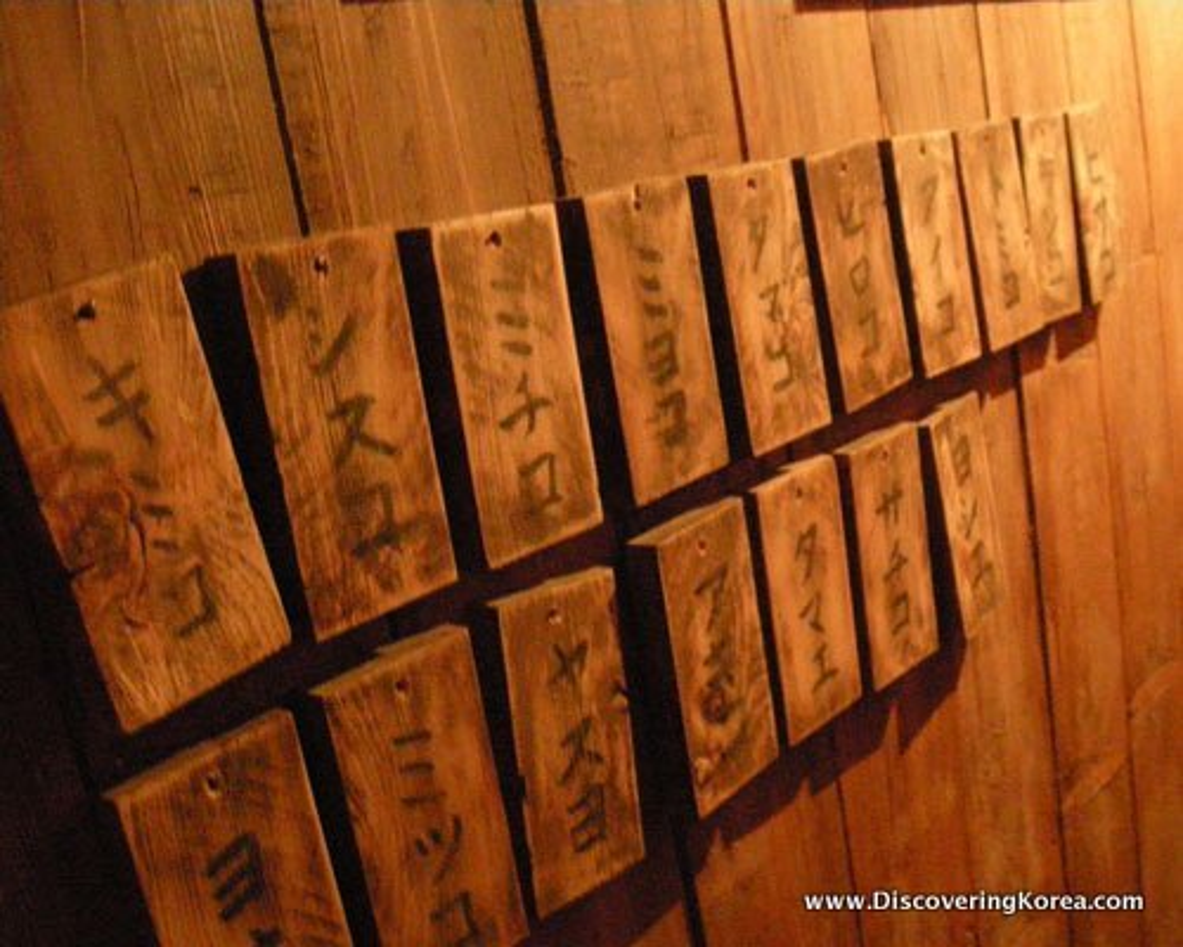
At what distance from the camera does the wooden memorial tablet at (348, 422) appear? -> 66.6 centimetres
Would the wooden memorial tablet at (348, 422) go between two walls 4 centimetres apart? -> no
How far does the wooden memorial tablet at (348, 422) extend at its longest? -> 15.5 centimetres
